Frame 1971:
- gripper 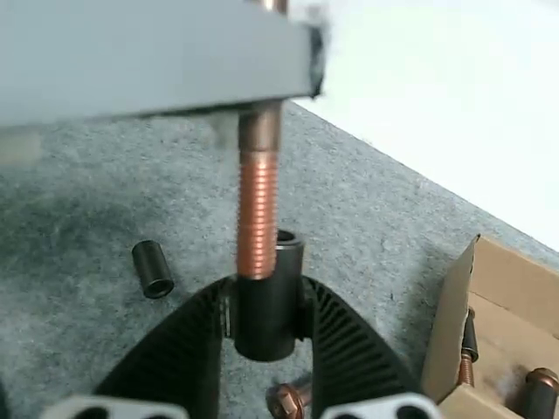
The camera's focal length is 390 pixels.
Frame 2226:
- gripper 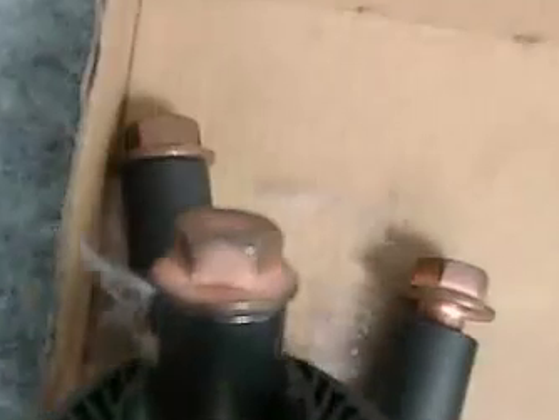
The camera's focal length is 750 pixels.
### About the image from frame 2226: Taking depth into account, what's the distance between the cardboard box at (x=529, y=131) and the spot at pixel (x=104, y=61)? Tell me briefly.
Close to 11 cm.

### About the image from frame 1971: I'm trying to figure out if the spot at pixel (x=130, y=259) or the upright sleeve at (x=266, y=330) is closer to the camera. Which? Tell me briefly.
The upright sleeve at (x=266, y=330), I think.

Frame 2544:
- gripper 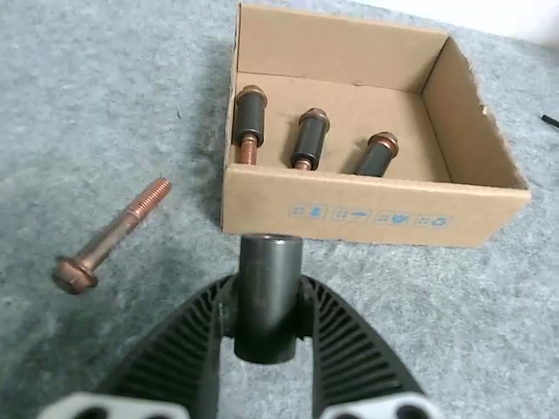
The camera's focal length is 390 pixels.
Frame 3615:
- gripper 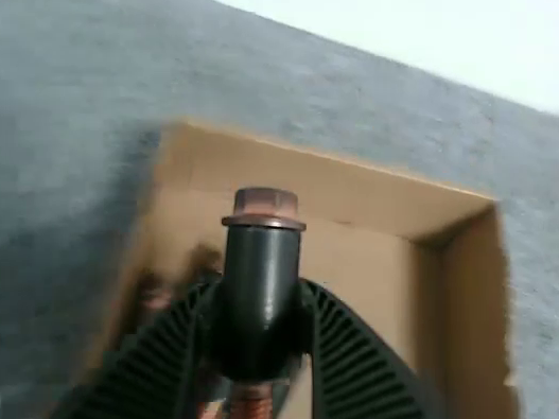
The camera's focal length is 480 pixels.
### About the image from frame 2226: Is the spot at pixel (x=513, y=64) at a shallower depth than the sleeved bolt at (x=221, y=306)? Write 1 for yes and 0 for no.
0

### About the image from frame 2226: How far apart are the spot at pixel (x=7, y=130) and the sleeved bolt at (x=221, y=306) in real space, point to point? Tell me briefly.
roughly 8 cm

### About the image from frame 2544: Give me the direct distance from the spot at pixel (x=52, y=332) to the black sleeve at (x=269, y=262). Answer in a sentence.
They're about 12 cm apart.

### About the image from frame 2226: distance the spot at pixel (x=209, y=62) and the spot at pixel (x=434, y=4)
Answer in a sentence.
It comes to 5 cm.

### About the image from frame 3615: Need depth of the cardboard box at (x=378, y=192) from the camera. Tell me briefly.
23 cm from the camera.

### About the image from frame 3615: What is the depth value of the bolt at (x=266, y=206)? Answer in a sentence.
I'd estimate 12 cm.

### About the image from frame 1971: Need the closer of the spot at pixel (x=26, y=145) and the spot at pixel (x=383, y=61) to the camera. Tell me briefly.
the spot at pixel (x=26, y=145)

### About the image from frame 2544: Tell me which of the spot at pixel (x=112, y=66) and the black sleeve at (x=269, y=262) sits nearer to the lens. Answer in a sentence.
The black sleeve at (x=269, y=262) is closer to the camera.

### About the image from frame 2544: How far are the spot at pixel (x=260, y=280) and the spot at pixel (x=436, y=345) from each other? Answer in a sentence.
That's roughly 12 cm.

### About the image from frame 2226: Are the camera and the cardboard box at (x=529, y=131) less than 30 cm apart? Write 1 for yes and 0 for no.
1

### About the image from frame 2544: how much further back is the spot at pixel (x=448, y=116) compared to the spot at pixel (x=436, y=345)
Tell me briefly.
Estimated 8 cm.

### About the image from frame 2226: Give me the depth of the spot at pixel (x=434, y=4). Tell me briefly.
Roughly 17 cm.

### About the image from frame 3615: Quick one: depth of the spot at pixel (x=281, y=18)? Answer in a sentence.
I'd estimate 32 cm.

